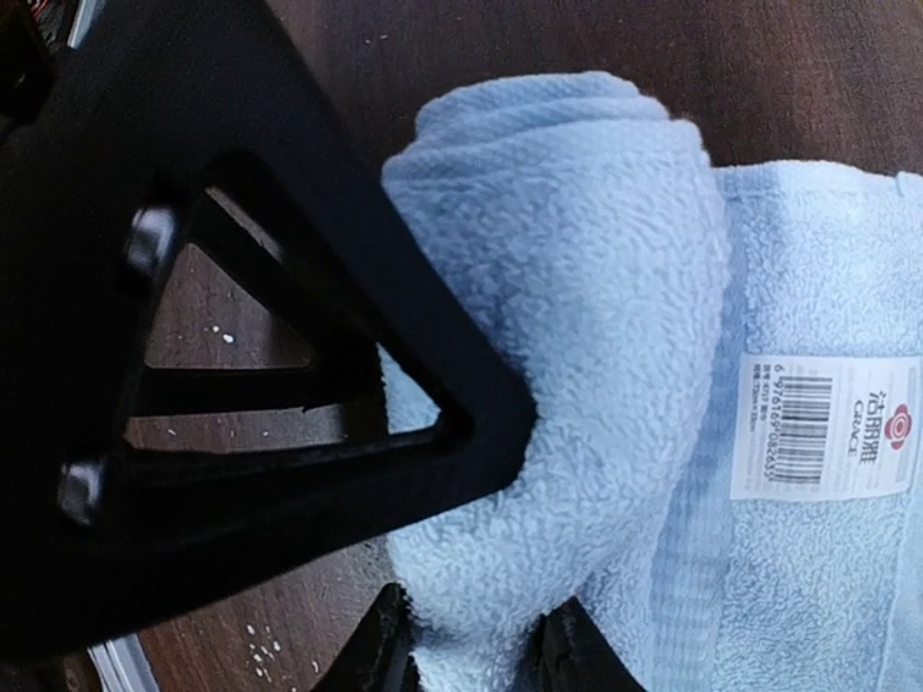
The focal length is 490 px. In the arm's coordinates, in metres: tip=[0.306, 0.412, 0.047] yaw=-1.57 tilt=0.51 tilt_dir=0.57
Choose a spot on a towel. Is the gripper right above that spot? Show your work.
Towel: at (563, 205)
Where the gripper would land: (476, 604)
Offset right in the image: about 0.020 m
Offset up in the image: about 0.076 m
Image right, in the arm's axes = (cos(yaw), sin(yaw)) = (cos(-1.57), sin(-1.57)) = (0.001, -1.000)
Image up, in the arm's axes = (-sin(yaw), cos(yaw)) = (1.000, 0.001)
Move = offset right * image right + offset up * image up = 0.020 * (0.001, -1.000) + 0.076 * (1.000, 0.001) = (0.076, -0.020) m
Target = tip + move = (0.306, 0.412) + (0.076, -0.020) = (0.382, 0.392) m
Distance to move = sqrt(0.076^2 + (-0.020)^2) = 0.079 m
Lined up (within 0.02 m)? 0.079 >= 0.02, so no
